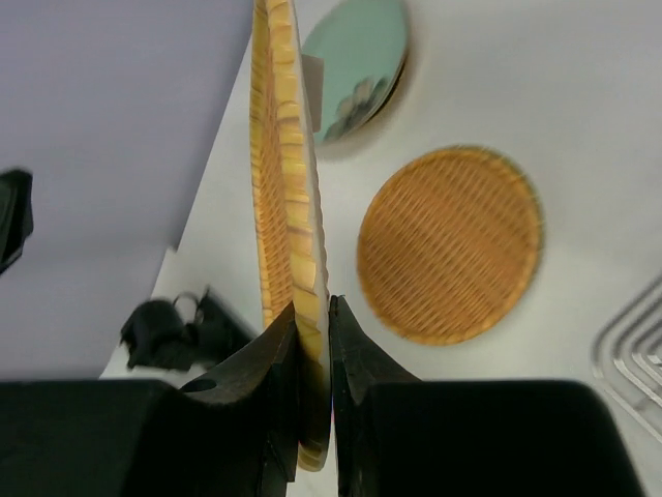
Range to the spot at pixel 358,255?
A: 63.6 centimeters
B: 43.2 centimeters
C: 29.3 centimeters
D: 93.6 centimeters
B
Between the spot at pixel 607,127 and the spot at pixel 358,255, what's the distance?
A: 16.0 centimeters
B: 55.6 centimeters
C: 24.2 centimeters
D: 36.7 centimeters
C
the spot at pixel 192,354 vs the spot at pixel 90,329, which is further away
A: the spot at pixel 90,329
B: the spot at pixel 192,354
A
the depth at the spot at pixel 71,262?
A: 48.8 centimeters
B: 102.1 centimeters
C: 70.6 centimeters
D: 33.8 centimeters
C
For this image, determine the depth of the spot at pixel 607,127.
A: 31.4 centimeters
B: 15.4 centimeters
A
